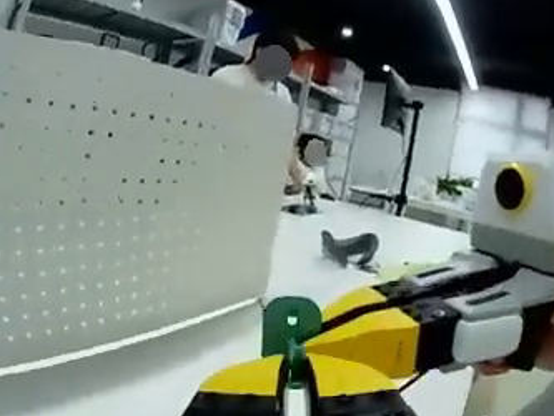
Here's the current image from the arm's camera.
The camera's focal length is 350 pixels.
<question>Along the viewing direction, how far away is the spot at pixel (290, 287)?</question>
<answer>75.5 centimetres</answer>
<question>farther from camera: the white pegboard near (47, 207) than the spot at pixel (223, 308)?</question>
<answer>no</answer>
<question>Distance of the spot at pixel (223, 308) relative to the spot at pixel (376, 137)?</question>
<answer>532.1 centimetres</answer>
<question>Quick check: how far is the green hook near (293, 325) from the spot at pixel (265, 262)?</question>
<answer>51.7 centimetres</answer>
<question>What is the Euclidean distance between the white pegboard near (47, 207) and the spot at pixel (306, 57)?</question>
<answer>465.7 centimetres</answer>
<question>What's the as-the-crow-flies distance from the spot at pixel (290, 287) to the spot at pixel (499, 79)?</question>
<answer>577.4 centimetres</answer>
<question>Is the green hook near (293, 325) more distant from the camera than 22 centimetres?</question>
<answer>no</answer>
